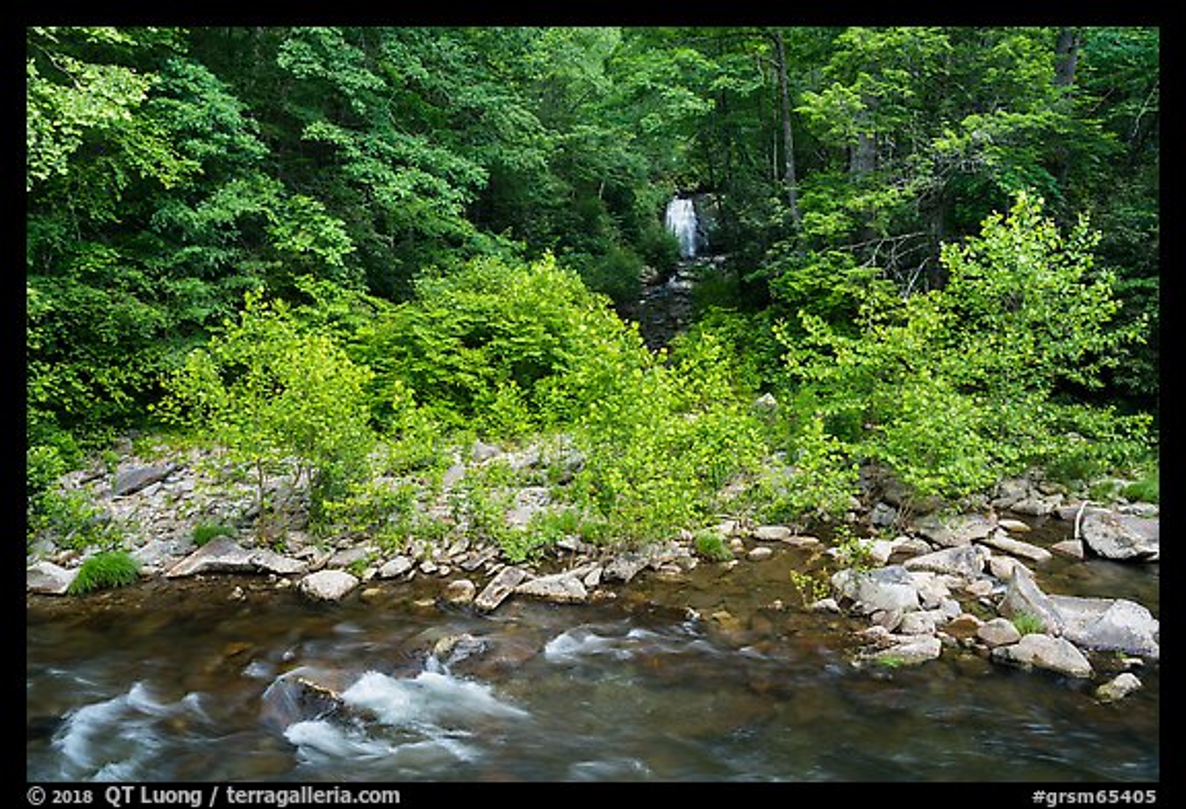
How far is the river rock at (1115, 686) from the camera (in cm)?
609.8
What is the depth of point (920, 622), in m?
7.18
